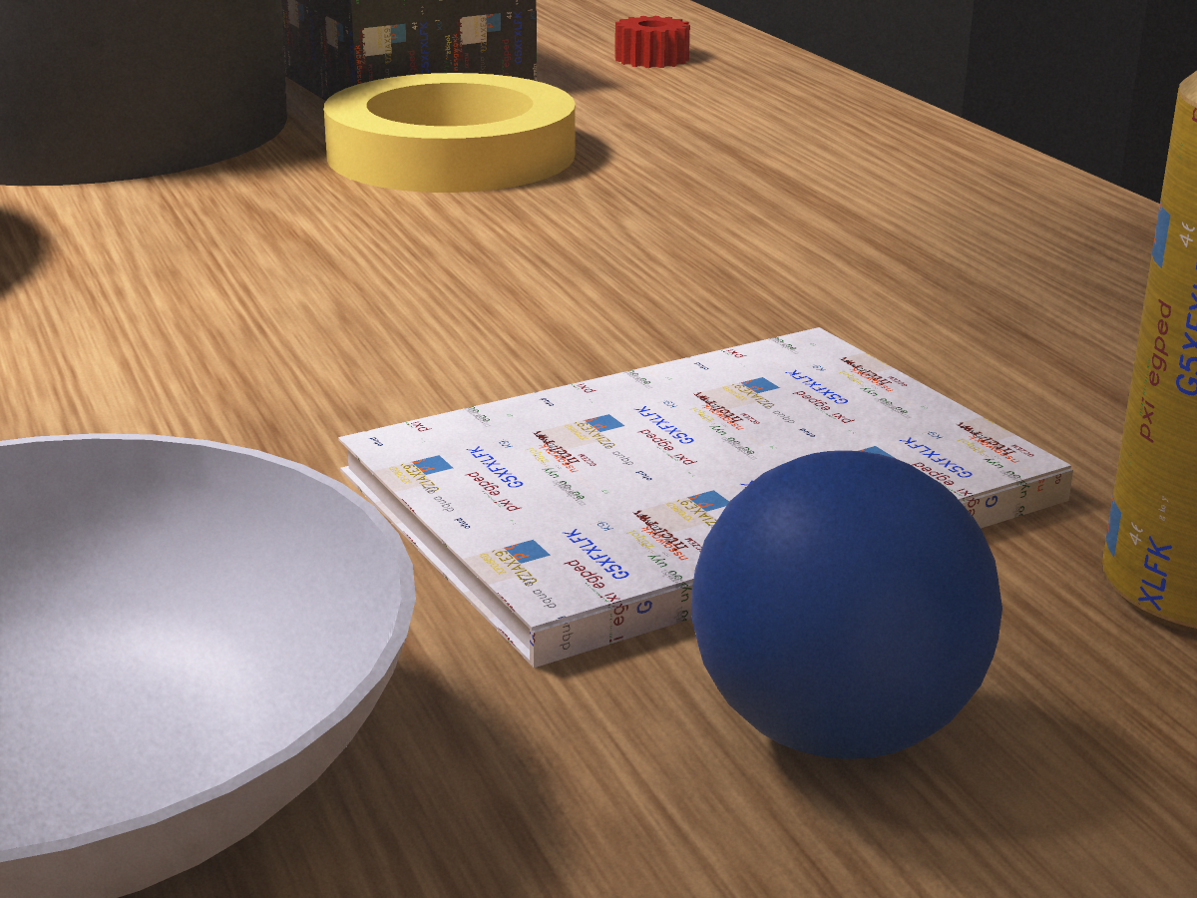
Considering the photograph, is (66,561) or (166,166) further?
(166,166)

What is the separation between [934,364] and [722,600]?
0.245m

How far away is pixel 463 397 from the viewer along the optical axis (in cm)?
54.7

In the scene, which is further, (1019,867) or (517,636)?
(517,636)

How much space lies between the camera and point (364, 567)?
38.3cm

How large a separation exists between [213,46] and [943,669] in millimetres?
523

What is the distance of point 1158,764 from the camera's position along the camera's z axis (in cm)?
37.6

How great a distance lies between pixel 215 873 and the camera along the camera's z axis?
1.118 ft

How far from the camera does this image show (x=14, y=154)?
0.734 m

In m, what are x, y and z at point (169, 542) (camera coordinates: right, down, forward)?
(-0.105, 0.023, 0.417)

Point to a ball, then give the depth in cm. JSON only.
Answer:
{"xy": [846, 605], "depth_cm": 33.9}

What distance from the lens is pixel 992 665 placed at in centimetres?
41.1

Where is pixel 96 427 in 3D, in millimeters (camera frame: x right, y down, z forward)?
(-155, -7, 525)

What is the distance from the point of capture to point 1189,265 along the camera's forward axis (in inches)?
15.34

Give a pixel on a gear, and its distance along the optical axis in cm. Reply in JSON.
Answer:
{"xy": [652, 41], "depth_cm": 93.8}

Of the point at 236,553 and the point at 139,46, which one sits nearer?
the point at 236,553

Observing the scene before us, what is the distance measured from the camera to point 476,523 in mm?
449

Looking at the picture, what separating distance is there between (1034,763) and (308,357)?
0.295 m

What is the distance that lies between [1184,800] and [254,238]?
0.442m
